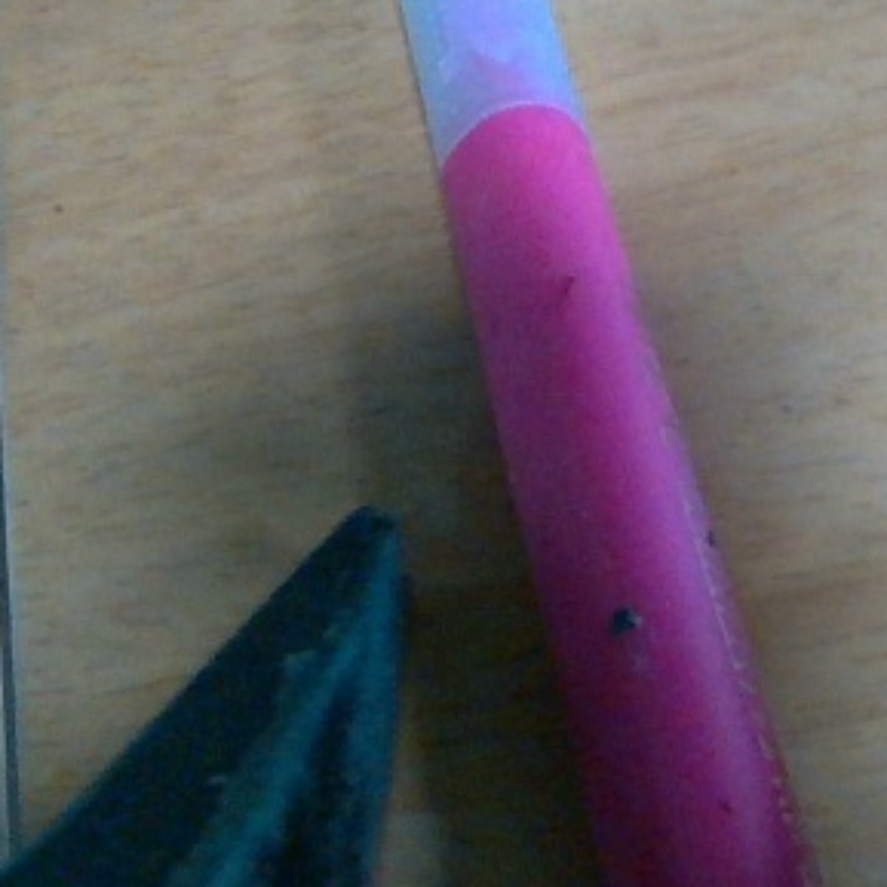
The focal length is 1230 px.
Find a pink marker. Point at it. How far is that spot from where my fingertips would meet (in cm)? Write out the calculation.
Where the fingertips would meet: pixel (690, 546), depth ≈ 10.2 cm
Pink marker: pixel (569, 403), depth ≈ 10.0 cm
Forward = object depth − fingertip depth = 10.0 − 10.2 = -0.2 cm
Right of the fingertips ≈ -1.0 cm
Down from the fingertips ≈ -1.2 cm
Total distance = √(forward² + right² + down²) = √((-0.2)² + (-1.0)² + (-1.2)²) = 1.6 cm
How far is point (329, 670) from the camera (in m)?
0.078
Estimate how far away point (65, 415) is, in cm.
11.9
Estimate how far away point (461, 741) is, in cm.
10.1
